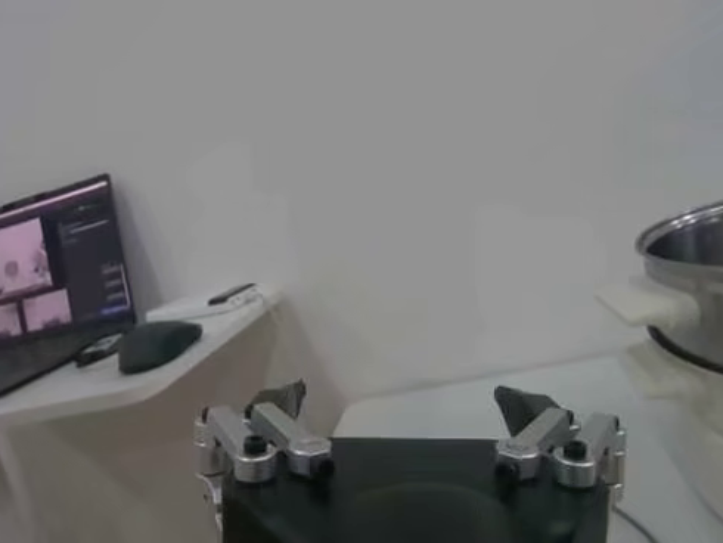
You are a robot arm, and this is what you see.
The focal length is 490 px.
The actual distance between the mouse at <155, 341> and the laptop at <37, 257> is close to 471 mm.
Comparing the mouse with the laptop, the nearer to the camera is the mouse.
Along its longest axis, the mouse measures 91 mm.
